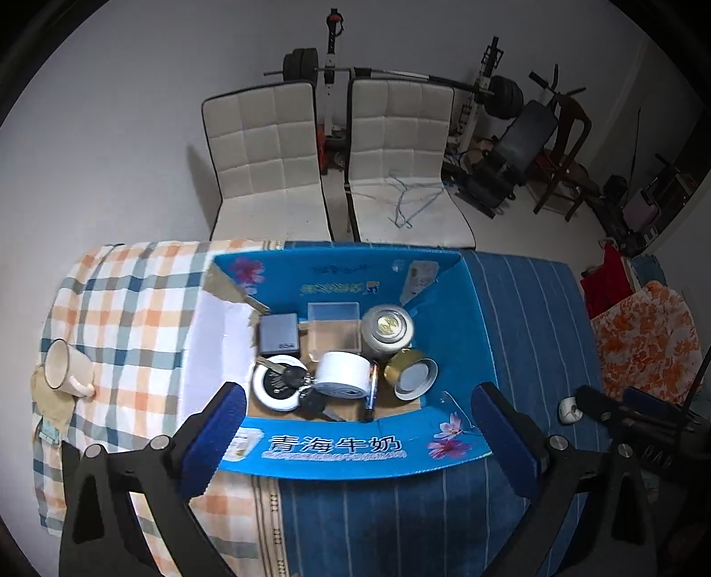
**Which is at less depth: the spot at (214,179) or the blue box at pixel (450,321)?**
blue box at pixel (450,321)

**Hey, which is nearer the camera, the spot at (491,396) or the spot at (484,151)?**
spot at (491,396)

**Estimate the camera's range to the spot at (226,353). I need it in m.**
0.33

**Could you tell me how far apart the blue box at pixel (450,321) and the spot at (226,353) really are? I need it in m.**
0.29

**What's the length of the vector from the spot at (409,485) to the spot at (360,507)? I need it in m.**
0.07

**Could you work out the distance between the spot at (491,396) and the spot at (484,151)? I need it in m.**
1.82

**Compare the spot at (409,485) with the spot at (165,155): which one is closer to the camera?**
spot at (409,485)

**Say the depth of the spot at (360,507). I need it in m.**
0.27

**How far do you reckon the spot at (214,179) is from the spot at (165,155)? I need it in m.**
0.42

